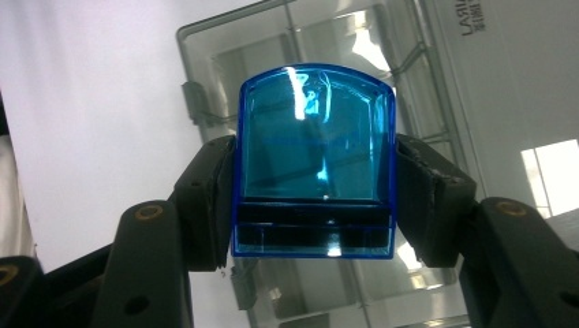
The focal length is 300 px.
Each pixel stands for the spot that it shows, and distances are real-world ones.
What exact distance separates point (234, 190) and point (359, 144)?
4.0cm

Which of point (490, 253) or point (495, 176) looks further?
point (495, 176)

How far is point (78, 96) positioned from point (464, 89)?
0.274 meters

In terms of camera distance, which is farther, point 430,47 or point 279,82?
point 430,47

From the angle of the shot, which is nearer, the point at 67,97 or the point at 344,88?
the point at 344,88

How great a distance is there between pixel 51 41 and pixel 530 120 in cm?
34.4

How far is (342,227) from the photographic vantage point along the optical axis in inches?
3.39

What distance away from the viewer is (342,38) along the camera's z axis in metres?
0.199

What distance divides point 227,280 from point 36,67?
0.221 metres

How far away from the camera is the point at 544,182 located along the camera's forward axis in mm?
180

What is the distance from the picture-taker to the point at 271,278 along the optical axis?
0.204 metres

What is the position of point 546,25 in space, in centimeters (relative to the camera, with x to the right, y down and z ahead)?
(15.9, -8.5, 18.2)

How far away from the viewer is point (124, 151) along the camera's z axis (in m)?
0.220

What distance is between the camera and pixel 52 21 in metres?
0.228

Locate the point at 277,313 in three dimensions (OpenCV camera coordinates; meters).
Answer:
(-0.008, 0.103, 0.204)

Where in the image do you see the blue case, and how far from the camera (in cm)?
(314, 160), 8.9 cm

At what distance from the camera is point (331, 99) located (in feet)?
0.294

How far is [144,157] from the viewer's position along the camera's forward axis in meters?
0.218
